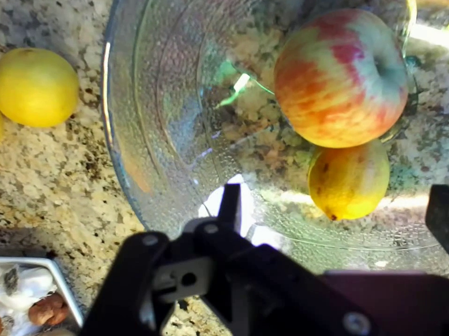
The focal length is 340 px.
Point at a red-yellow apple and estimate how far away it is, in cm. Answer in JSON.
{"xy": [343, 79], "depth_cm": 17.6}
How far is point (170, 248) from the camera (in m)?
0.11
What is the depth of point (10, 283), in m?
0.35
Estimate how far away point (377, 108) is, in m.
0.18
